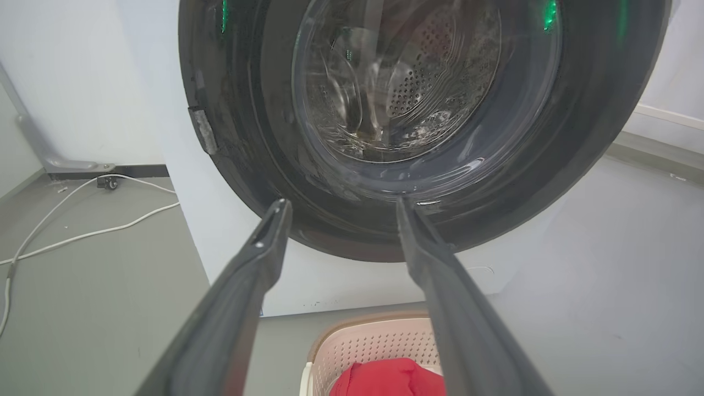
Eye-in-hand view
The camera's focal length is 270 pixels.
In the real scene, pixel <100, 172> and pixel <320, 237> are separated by one hundred two centimetres, point to point.
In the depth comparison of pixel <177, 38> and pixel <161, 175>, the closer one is pixel <177, 38>.
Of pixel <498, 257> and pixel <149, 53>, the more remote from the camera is pixel <498, 257>.
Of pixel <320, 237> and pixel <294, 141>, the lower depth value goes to pixel <294, 141>.
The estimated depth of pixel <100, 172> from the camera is ninety-four centimetres.
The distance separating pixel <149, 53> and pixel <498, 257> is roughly sixty-six centimetres.
